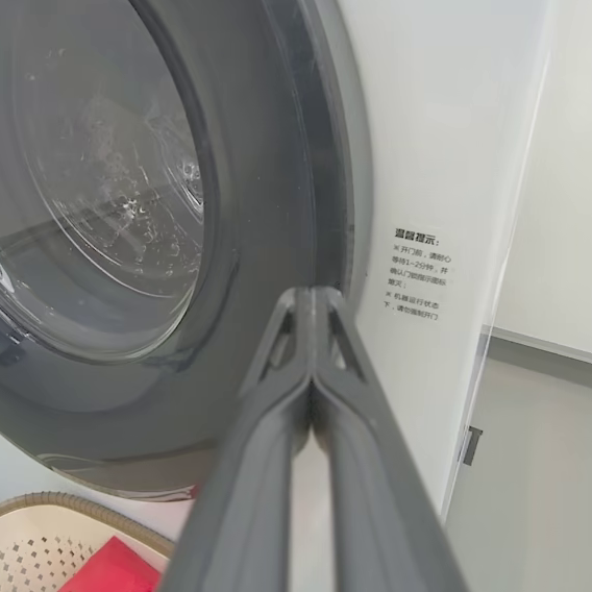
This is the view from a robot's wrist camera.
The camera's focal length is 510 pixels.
pos of the small printed notice relative to cam, x right, y down, z forward, in centimetres (7.1, -1.9, 27.5)
